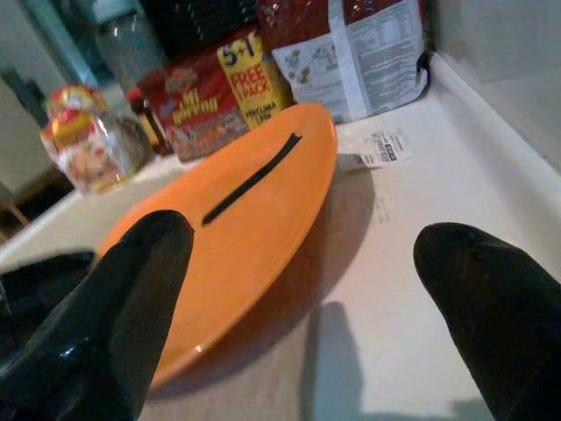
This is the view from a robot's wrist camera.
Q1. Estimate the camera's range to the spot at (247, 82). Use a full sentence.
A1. Along the camera's viewing axis, the spot at (247, 82) is 42.2cm out.

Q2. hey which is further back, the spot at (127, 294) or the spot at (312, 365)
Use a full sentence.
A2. Of the spot at (127, 294) and the spot at (312, 365), the one sitting further away is the spot at (312, 365).

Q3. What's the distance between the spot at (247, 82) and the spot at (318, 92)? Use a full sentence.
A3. The distance separating the spot at (247, 82) and the spot at (318, 92) is roughly 9.0cm.

